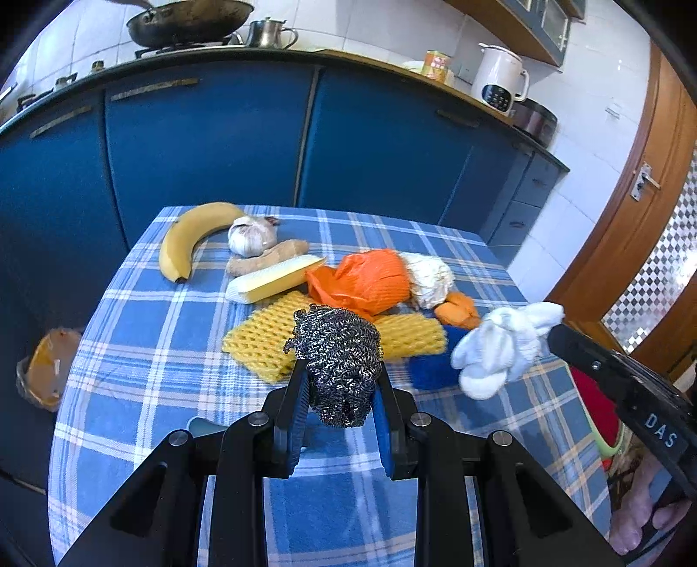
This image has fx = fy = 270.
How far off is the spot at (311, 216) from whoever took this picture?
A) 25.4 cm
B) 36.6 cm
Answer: B) 36.6 cm
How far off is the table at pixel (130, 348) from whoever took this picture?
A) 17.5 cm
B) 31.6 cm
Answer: A) 17.5 cm
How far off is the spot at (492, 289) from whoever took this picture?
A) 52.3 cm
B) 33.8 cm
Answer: B) 33.8 cm
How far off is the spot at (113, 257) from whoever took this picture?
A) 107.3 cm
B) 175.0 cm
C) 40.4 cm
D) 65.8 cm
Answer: C) 40.4 cm
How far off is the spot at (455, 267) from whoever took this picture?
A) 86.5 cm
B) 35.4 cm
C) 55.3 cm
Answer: B) 35.4 cm
